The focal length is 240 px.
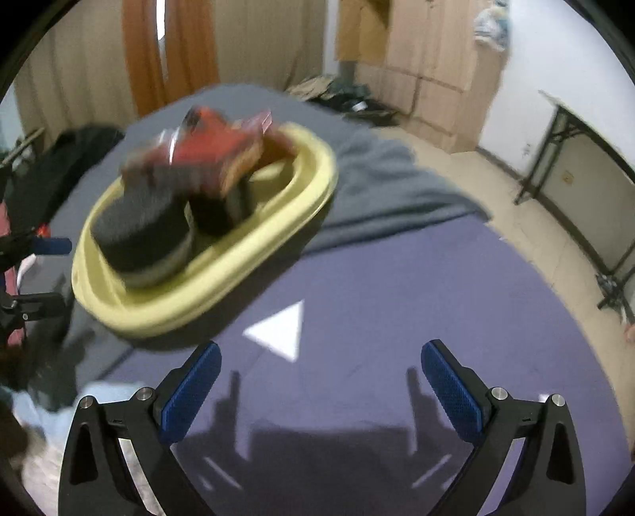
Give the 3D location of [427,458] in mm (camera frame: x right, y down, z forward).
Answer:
(79, 134, 127)

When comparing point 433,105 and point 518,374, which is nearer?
point 518,374

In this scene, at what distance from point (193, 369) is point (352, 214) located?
20.1cm

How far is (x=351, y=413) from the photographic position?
0.505 feet

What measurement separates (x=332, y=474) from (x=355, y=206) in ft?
0.787

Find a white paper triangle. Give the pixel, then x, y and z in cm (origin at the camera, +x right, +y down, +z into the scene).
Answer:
[282,330], at (-2.8, 4.6, 19.0)

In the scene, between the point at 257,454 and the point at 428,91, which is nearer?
the point at 257,454

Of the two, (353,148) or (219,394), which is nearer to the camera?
(219,394)

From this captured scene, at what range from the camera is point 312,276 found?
0.701ft

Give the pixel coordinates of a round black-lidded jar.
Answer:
[139,226]

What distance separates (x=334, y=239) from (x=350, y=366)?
0.117m

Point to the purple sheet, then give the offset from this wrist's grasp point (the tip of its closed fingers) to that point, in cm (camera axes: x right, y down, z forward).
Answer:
[397, 318], offset (6.4, 0.1, 6.5)

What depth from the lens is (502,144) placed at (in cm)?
118.5

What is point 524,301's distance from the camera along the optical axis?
19.7 centimetres

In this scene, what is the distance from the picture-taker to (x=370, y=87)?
1483 mm

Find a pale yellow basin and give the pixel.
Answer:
(254, 246)

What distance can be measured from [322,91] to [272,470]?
191.1 centimetres

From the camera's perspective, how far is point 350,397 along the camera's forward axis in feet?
0.527

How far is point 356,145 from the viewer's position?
0.298 m

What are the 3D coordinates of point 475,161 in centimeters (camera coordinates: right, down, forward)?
(105.2, -73.9, 128.7)

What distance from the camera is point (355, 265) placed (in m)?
0.219
